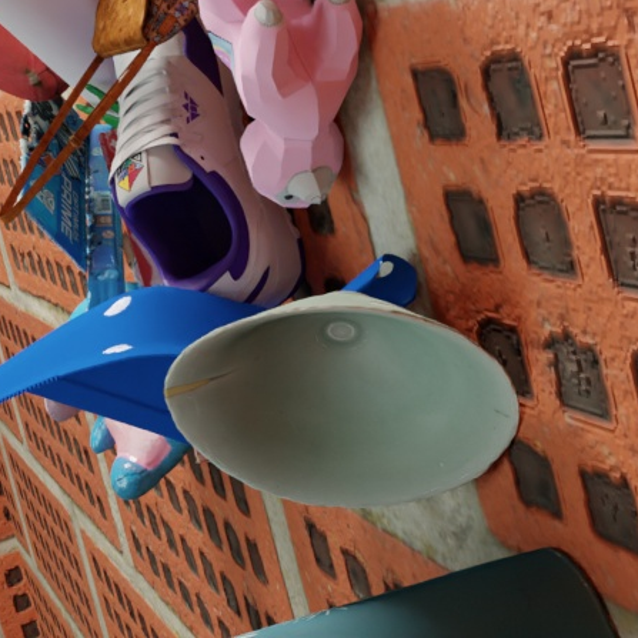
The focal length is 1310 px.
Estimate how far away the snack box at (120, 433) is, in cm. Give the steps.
Edge pixels: (145, 155), (137, 465)
Real size ≈ 25.2 cm
Size in the image = √((145 - 137)² + (465 - 155)²) = 310 px
Depth = focal length × real size / size in the image = 1310 × 25.2 / 310 = 106.5 cm
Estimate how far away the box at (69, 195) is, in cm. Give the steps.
Edge pixels: (34, 102), (87, 310)
Real size ≈ 18.2 cm
Size in the image = √((87 - 34)² + (310 - 102)²) = 215 px
Depth = focal length × real size / size in the image = 1310 × 18.2 / 215 = 110.9 cm
